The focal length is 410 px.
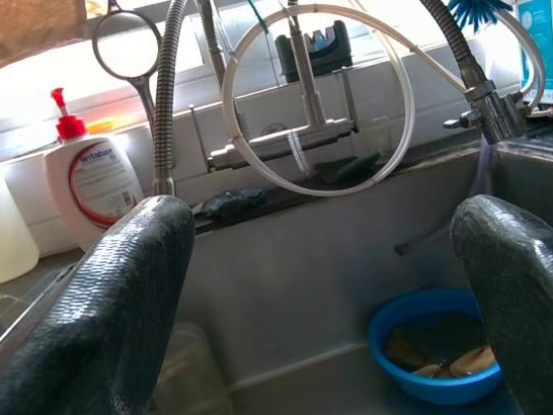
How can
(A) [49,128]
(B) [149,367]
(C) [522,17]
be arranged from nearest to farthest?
(B) [149,367] < (C) [522,17] < (A) [49,128]

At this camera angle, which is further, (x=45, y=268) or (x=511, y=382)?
(x=45, y=268)

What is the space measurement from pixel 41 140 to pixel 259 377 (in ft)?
1.419

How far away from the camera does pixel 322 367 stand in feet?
1.706

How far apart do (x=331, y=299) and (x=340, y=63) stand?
302 mm

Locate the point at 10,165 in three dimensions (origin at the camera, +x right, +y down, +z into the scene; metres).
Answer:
(-0.323, -0.052, 0.501)

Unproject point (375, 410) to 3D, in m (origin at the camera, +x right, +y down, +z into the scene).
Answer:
(0.109, 0.223, 0.442)

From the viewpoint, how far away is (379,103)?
49.2 cm

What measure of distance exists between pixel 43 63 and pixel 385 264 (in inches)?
20.03

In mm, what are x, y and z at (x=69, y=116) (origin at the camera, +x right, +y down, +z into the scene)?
(-231, -102, 455)

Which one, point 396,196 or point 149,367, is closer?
point 149,367

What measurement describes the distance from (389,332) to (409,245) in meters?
0.112

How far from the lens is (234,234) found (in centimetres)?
47.9

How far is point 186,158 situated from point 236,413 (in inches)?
12.43

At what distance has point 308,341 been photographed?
0.526m

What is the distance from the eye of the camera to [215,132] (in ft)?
1.591

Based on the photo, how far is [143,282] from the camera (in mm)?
71

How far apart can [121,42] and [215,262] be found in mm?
292

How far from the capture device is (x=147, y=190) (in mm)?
515

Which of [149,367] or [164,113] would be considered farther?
[164,113]

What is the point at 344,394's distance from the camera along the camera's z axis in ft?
1.555

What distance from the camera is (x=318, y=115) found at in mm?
470

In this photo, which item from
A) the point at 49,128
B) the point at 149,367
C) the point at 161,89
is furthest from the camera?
the point at 49,128
